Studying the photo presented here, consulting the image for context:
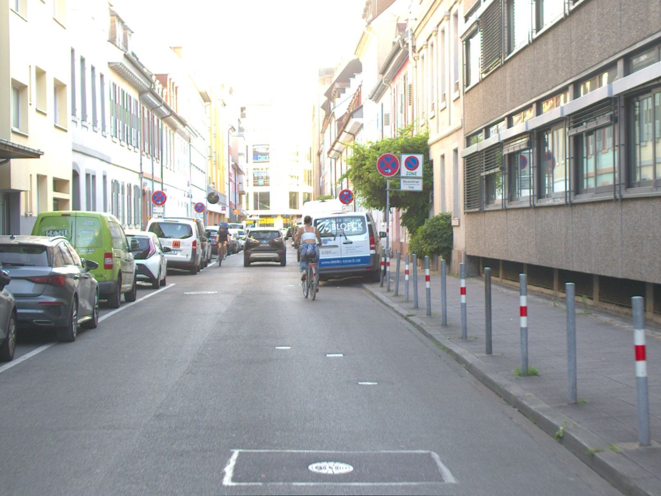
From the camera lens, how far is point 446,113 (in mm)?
44847

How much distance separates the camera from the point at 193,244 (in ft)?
158

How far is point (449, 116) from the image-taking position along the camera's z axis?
144ft

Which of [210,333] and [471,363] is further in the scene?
[210,333]

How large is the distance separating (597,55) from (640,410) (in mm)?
11562

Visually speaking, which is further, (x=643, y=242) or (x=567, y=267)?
(x=567, y=267)

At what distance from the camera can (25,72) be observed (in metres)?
33.6

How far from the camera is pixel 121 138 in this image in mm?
54780

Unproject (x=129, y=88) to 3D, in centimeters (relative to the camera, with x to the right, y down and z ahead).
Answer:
(-819, -647, 5766)

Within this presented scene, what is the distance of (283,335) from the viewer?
1991cm

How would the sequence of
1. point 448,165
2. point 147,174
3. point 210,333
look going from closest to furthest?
point 210,333
point 448,165
point 147,174

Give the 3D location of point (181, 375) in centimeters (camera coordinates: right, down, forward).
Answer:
(-157, 133, 1493)

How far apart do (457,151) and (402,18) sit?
3201 cm

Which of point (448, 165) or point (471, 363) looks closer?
point (471, 363)

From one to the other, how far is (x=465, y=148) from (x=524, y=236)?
10789mm

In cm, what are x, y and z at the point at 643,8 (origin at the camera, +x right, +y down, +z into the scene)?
(418, -319, 1895)

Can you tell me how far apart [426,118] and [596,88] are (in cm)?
2777

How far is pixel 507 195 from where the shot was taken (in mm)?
32546

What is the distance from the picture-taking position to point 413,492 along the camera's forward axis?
842 centimetres

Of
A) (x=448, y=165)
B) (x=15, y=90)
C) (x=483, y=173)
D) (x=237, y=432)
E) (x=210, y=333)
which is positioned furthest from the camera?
(x=448, y=165)

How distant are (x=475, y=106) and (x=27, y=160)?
11.7 metres

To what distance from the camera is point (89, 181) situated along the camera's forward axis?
155 ft

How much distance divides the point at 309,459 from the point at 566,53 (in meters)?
16.1
